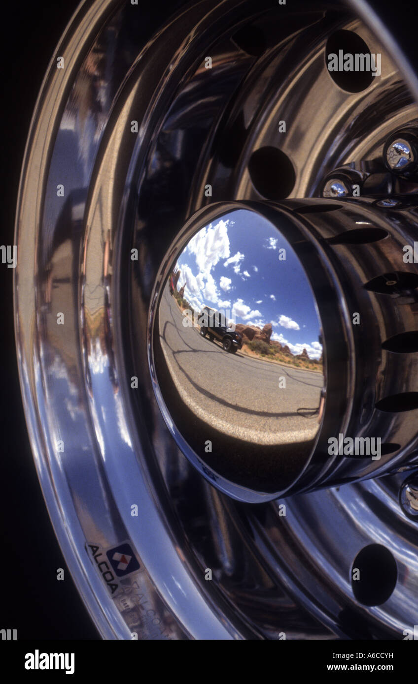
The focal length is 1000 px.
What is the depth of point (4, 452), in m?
1.049
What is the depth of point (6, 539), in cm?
102.8
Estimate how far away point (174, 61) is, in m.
0.964
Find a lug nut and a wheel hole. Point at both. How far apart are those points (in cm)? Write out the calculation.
Lug nut: at (342, 183), depth ≈ 93.3 cm
Wheel hole: at (373, 575), depth ≈ 94.7 cm
Offset across the image ≈ 37.2 cm
Depth offset = 94.7 - 93.3 = 1.4 cm
Total distance = sqrt(offset across the image^2 + depth offset^2) = sqrt(37.2^2 + 1.4^2) = 37.2 cm
